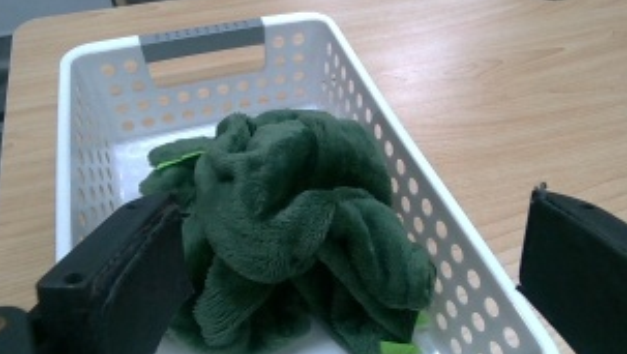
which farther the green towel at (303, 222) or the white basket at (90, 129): the white basket
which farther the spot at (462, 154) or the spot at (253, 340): the spot at (462, 154)
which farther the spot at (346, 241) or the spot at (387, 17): the spot at (387, 17)
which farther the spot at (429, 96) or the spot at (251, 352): the spot at (429, 96)
